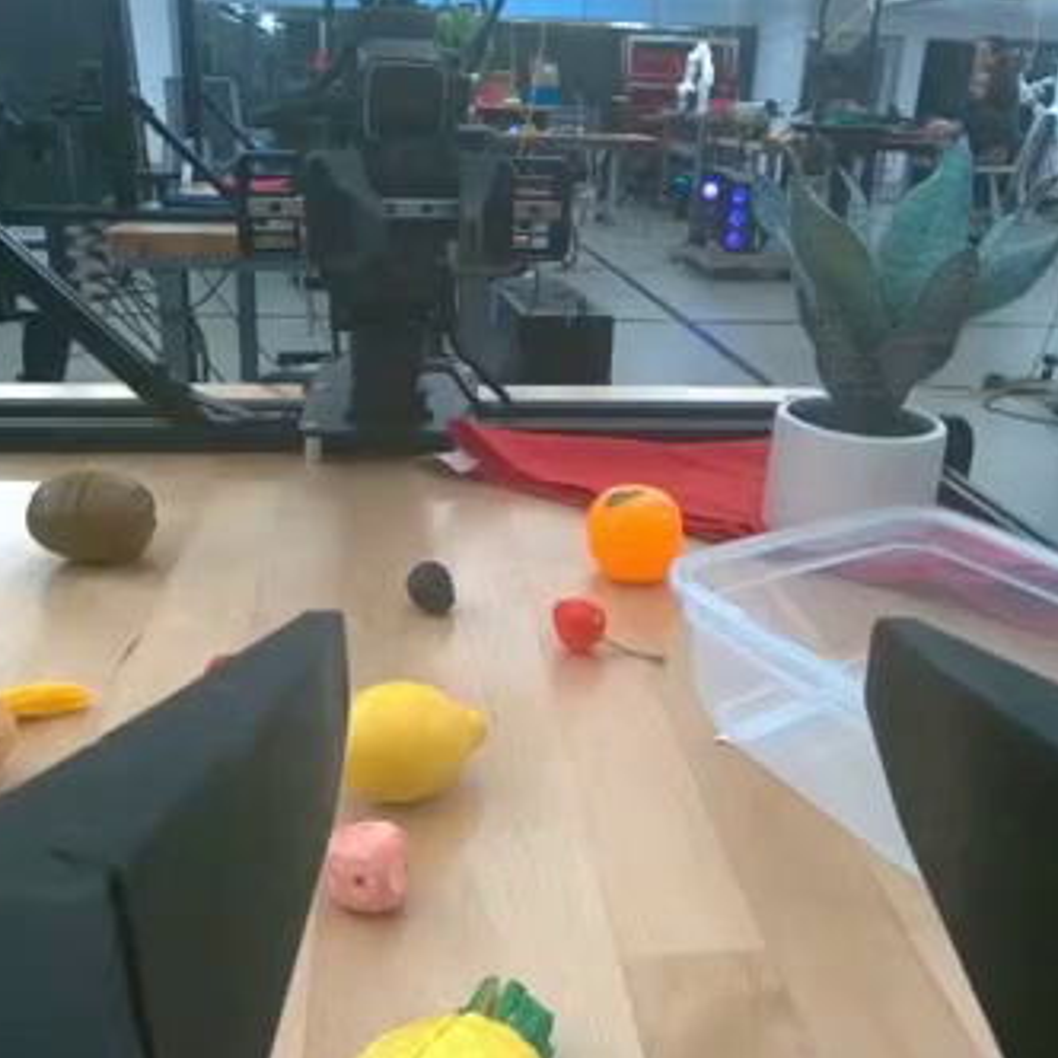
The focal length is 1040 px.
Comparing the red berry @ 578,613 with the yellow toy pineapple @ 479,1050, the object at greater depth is the red berry.
